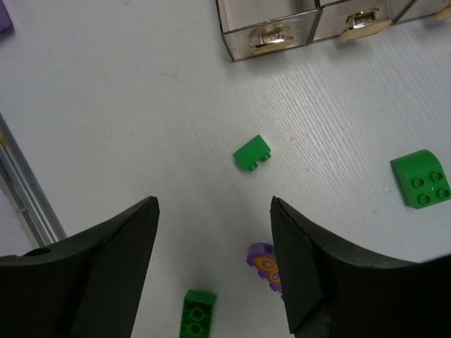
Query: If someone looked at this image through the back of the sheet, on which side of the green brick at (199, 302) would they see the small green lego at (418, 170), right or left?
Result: left
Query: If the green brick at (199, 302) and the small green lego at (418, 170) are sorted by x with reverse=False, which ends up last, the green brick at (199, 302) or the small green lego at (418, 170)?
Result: the small green lego
